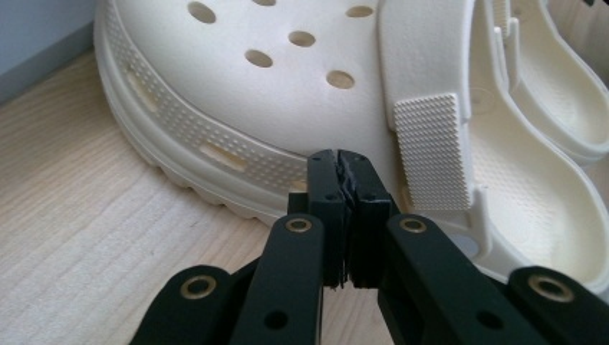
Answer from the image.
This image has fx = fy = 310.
Between point (122, 65) and point (61, 97), the one that comes first in depth is point (122, 65).
The distance from the camera to point (252, 98) is 4.4 inches.
Point (134, 281) is at a depth of 4.8 inches.
Point (165, 124) lies at roughly 4.4 inches from the camera.
